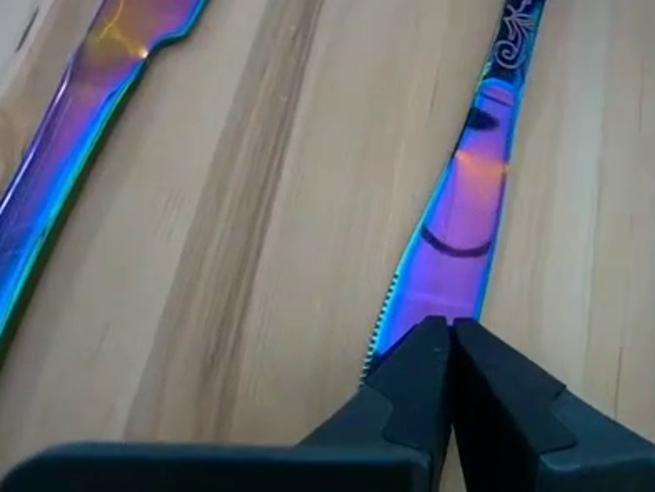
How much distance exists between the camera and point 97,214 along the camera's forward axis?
0.110m

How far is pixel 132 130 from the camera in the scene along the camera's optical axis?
0.381 feet

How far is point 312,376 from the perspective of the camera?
0.103m

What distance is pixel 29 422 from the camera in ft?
0.325

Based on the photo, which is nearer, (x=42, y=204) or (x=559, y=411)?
(x=559, y=411)

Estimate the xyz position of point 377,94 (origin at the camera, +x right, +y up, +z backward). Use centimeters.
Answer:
(1.2, 3.5, -12.4)

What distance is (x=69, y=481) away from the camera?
0.037m

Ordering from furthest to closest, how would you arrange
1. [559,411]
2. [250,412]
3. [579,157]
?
1. [579,157]
2. [250,412]
3. [559,411]

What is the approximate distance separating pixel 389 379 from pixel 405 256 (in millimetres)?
41

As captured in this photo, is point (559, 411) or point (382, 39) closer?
point (559, 411)

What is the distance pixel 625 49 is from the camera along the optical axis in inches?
5.23

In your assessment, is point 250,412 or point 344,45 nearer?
point 250,412

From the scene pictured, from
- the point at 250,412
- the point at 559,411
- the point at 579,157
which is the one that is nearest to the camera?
the point at 559,411

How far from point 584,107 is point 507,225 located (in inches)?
1.57

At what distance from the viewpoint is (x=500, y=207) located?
11.6cm

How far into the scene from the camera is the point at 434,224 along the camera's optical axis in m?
0.114

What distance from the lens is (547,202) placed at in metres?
0.117

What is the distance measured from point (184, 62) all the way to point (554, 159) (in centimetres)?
8.6

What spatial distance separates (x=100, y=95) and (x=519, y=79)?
93mm

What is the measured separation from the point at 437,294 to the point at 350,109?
4.6 centimetres

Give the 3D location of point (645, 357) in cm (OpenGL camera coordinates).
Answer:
(6.8, -2.4, -10.7)

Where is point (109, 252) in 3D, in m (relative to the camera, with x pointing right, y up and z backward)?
(-0.040, -0.001, -0.107)
